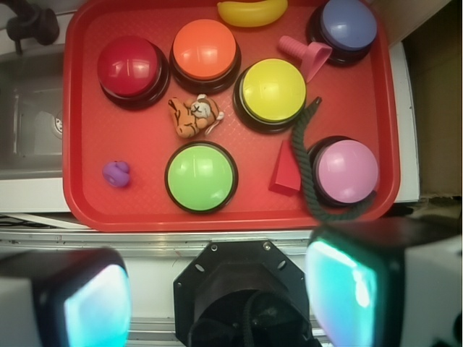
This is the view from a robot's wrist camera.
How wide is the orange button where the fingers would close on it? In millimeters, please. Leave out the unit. 69
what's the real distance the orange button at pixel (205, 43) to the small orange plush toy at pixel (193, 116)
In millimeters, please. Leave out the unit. 80
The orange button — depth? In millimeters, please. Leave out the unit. 257
